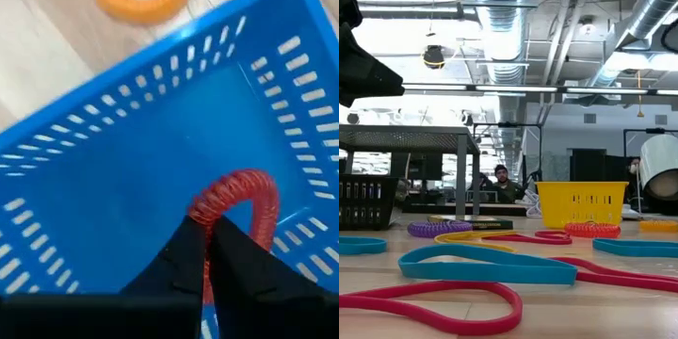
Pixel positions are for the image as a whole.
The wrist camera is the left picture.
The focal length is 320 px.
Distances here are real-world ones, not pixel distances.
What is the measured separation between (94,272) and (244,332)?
0.389ft

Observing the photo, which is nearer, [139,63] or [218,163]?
[139,63]

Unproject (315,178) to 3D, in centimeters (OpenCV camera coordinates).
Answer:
(7.0, 0.4, 15.2)

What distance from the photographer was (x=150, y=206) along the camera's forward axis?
6.48 inches

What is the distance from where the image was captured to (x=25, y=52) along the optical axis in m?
0.156

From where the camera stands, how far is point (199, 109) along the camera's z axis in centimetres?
16.0

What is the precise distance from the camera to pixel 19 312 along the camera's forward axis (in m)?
0.035

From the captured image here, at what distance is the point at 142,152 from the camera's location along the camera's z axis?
0.161 meters

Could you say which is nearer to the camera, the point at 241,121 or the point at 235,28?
the point at 235,28

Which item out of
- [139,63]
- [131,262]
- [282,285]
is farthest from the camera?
[131,262]

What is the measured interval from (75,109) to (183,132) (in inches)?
2.71

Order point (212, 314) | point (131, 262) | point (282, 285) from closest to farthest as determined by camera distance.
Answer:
point (282, 285), point (212, 314), point (131, 262)

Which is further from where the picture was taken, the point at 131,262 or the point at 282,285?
the point at 131,262

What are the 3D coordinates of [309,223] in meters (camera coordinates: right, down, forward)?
(0.072, 0.028, 0.163)

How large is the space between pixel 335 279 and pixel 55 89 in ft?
0.505

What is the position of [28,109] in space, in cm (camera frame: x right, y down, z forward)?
(-7.0, -3.0, 16.0)

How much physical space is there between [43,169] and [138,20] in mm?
85

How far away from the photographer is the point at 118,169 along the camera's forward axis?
0.531 ft

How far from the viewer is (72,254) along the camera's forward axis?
0.544 feet

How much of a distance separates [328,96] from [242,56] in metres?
0.050

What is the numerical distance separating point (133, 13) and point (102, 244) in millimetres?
115

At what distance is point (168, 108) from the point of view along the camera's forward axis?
0.520ft

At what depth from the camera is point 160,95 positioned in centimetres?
15.7
